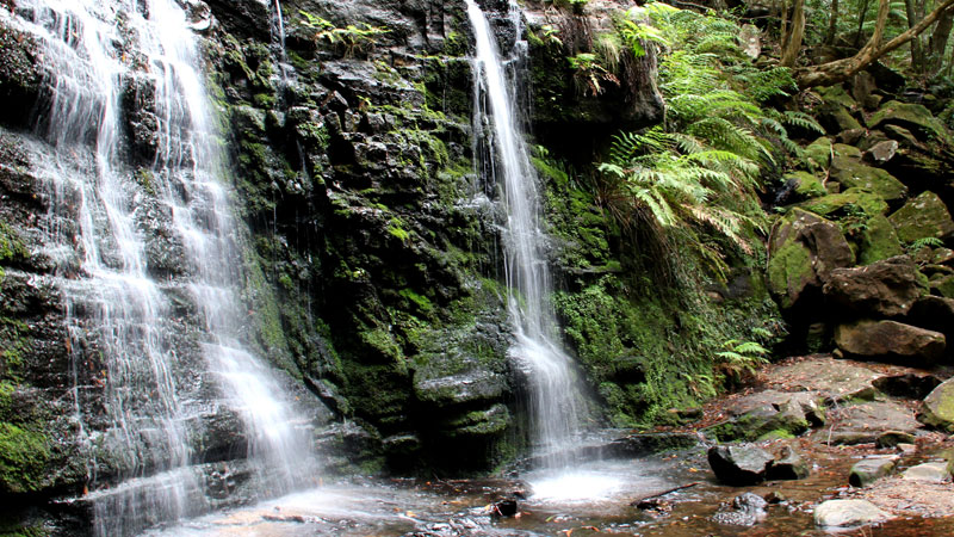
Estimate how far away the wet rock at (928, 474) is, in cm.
413.3
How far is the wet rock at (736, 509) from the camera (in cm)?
379.9
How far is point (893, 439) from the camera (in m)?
5.309
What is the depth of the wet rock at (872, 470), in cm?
422.7
